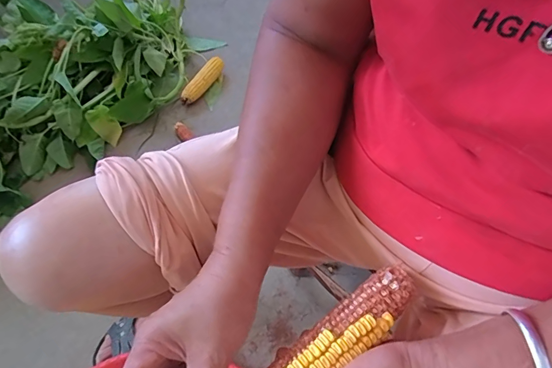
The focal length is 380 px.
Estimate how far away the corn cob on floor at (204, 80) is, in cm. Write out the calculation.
Edge pixels: (222, 59), (183, 103)
True span ≈ 16.6 cm
Apparent span = √((222 − 183)² + (103 − 59)²) = 59 px
Distance = focal length × true span ÷ apparent span = 380 × 16.6 ÷ 59 = 106.9 cm
